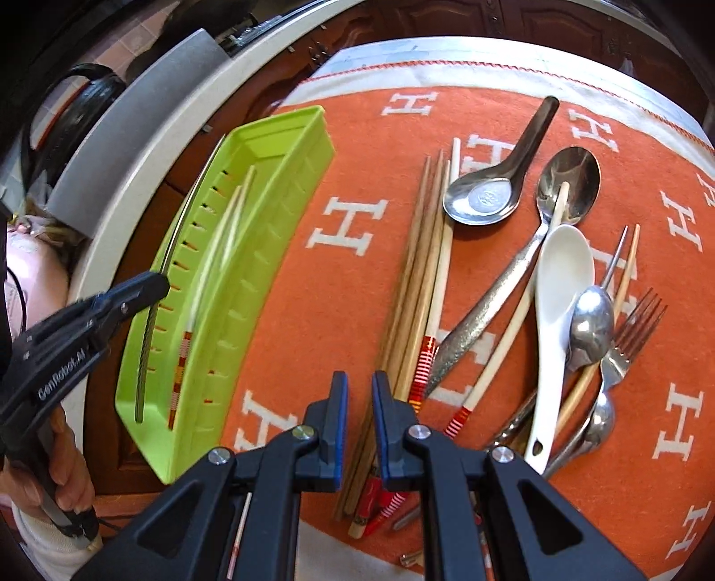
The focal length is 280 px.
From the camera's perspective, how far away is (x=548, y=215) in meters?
0.128

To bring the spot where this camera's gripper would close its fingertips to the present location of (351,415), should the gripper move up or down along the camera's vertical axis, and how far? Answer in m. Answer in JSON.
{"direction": "down", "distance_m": 0.022}

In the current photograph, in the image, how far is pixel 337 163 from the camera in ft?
0.675

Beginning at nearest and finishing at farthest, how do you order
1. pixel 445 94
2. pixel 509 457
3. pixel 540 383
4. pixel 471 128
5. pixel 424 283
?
1. pixel 509 457
2. pixel 540 383
3. pixel 424 283
4. pixel 471 128
5. pixel 445 94

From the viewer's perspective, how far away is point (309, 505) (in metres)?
0.131

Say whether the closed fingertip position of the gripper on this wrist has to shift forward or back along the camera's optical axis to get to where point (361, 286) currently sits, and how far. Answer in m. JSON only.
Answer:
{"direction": "forward", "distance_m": 0.033}

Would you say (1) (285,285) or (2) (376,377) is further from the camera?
(1) (285,285)

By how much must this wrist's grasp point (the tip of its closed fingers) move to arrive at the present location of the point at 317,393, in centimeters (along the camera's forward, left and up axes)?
(2.3, 2.5, -1.3)

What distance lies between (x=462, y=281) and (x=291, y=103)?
0.329m

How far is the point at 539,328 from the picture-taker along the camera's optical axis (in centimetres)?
10.8

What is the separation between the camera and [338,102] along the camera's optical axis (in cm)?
24.4

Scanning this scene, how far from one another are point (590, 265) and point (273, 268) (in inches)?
7.89

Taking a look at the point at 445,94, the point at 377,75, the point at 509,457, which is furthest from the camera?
the point at 377,75

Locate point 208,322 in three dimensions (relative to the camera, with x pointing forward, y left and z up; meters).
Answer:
(0.140, 0.086, -0.008)

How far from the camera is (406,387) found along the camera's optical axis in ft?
0.422

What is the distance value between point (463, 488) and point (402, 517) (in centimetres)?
8.8

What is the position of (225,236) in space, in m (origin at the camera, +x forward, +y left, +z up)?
(0.226, 0.124, 0.067)

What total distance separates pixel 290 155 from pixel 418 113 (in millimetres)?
127

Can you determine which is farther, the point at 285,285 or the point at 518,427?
the point at 285,285

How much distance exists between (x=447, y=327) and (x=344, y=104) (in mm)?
261

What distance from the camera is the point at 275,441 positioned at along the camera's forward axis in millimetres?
74

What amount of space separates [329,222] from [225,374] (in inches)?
5.02

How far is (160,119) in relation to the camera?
22.9 centimetres

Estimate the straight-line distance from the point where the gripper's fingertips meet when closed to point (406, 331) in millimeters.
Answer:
35

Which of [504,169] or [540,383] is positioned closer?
[540,383]

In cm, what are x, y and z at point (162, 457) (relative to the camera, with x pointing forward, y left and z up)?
(14.2, 14.6, -11.2)

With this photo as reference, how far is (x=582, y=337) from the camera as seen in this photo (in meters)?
0.098
